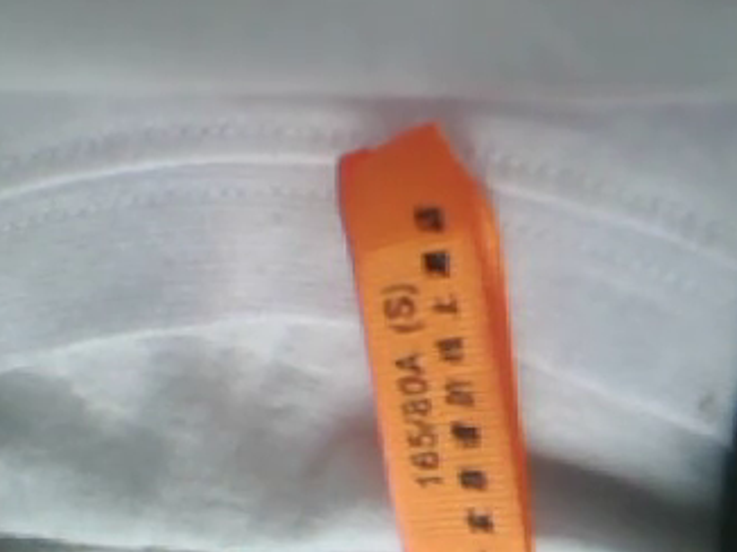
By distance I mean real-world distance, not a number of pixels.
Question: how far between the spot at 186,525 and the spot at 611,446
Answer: 46 millimetres

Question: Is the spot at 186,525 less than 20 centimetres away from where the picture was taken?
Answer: yes

